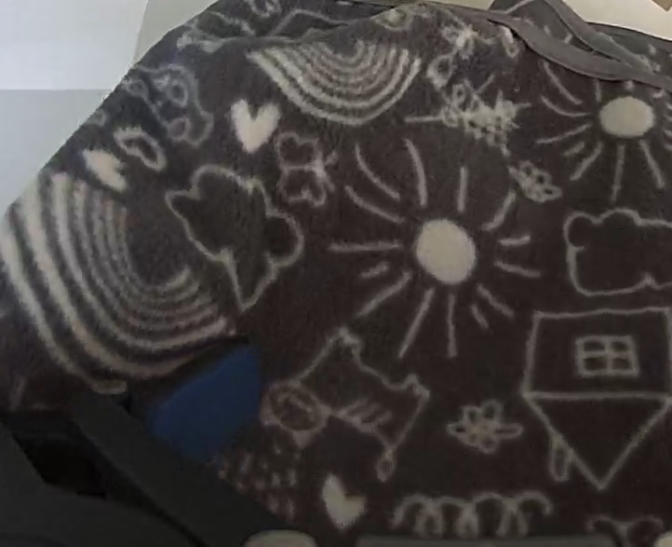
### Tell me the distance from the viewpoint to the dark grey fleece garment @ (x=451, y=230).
Roughly 18.1cm

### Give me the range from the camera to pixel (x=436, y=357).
Roughly 17.0cm

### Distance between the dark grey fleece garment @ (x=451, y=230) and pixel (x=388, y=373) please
Roughly 4.2cm

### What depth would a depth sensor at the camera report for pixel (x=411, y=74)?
Roughly 18.4cm

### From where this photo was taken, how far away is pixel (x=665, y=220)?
Roughly 18.6cm

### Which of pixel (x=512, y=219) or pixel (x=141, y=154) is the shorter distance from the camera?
Pixel (x=141, y=154)

